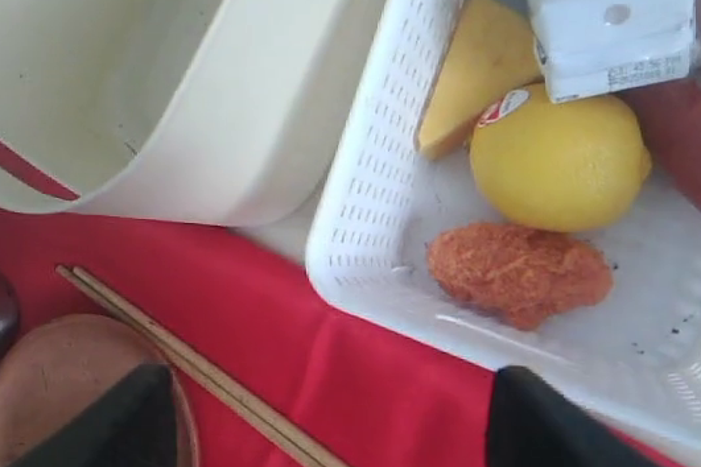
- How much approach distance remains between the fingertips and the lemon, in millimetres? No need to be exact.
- The along-axis distance from the fingertips to the lemon works out to 127 millimetres.
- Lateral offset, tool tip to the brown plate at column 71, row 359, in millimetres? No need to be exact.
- The lateral move that lines the hand up with the brown plate is 141 millimetres left.
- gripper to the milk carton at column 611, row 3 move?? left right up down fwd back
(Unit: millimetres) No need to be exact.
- The arm brings its fingertips to the milk carton by translating the gripper 88 millimetres right, 69 millimetres up and 115 millimetres forward.
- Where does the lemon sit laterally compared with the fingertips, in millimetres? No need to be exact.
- Taken left-right from the claw, the lemon is located 85 millimetres right.
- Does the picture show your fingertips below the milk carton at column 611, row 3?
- Yes.
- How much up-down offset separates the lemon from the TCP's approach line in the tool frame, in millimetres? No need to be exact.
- The gripper-frame vertical offset from the gripper line to the lemon comes out to 13 millimetres up.
